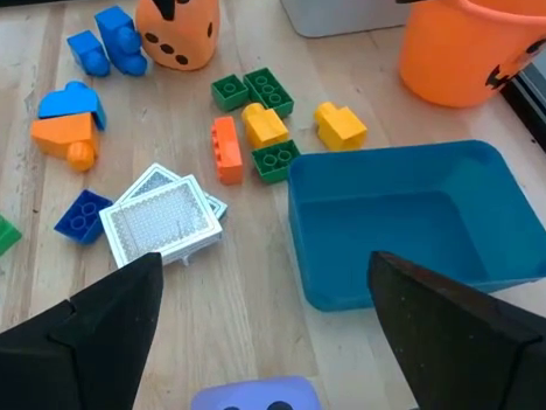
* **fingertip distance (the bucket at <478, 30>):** 0.350 metres
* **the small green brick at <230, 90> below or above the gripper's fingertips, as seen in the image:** above
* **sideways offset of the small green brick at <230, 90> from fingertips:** left 0.008 metres
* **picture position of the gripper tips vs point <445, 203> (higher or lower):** lower
